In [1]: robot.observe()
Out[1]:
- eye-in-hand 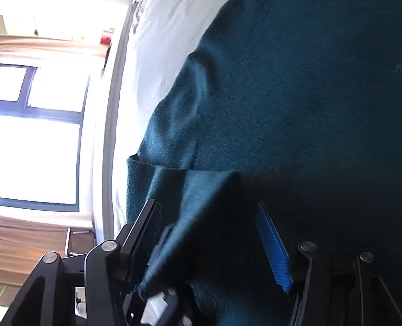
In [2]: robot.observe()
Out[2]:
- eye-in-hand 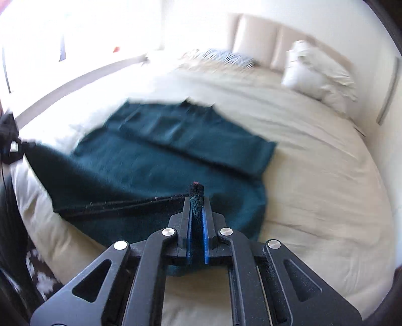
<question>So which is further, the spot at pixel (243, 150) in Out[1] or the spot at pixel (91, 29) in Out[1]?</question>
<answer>The spot at pixel (91, 29) in Out[1].</answer>
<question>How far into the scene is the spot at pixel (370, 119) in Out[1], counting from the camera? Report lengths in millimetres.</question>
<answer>79 mm.</answer>
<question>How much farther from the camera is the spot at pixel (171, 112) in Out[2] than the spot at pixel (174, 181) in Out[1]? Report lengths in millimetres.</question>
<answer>299 mm.</answer>
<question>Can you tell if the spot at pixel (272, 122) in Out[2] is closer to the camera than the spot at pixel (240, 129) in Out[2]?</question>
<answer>Nope.</answer>
